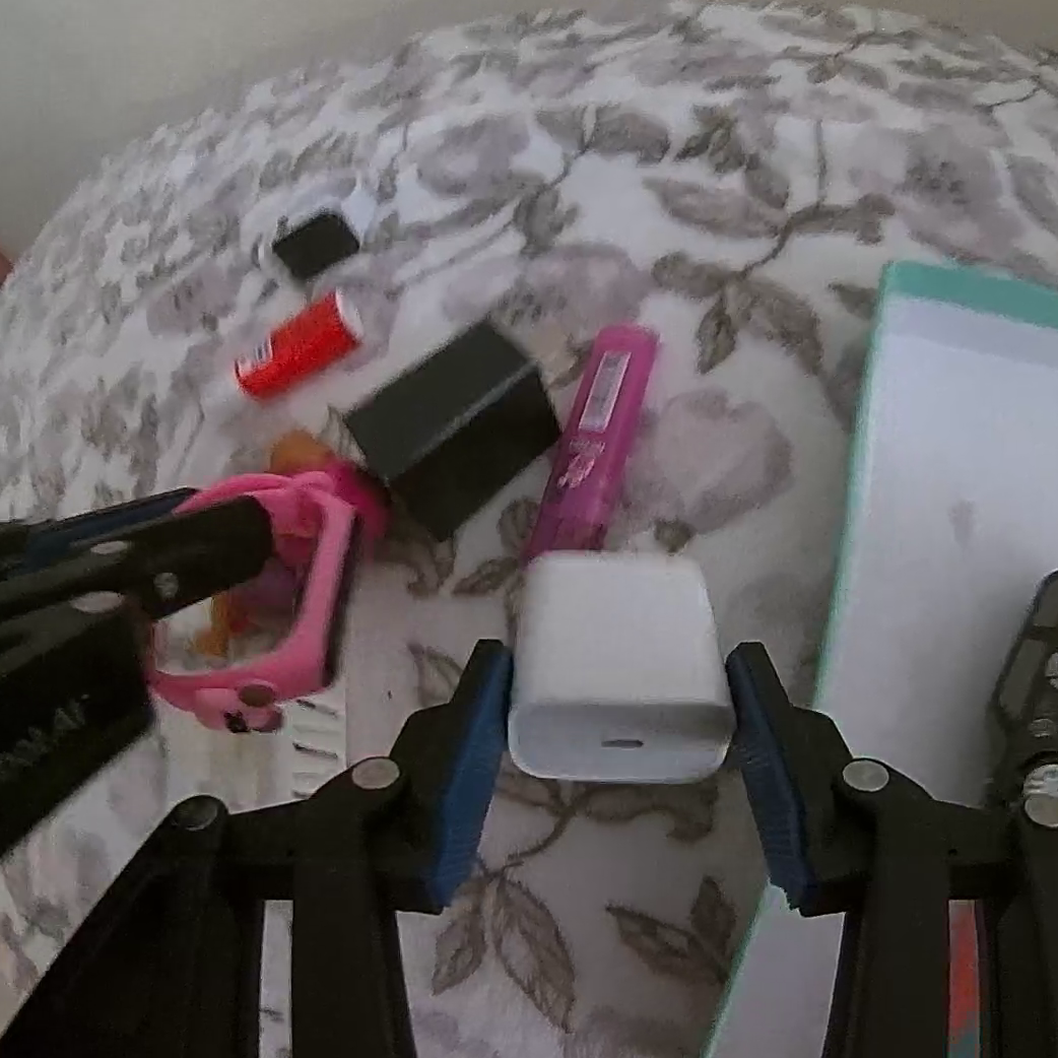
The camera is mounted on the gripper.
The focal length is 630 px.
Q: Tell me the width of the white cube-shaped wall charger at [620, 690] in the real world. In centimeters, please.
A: 3.9 cm
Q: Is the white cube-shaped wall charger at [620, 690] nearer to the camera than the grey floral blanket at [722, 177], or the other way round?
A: The white cube-shaped wall charger
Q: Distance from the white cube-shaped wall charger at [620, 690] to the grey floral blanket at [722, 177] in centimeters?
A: 20.7 cm
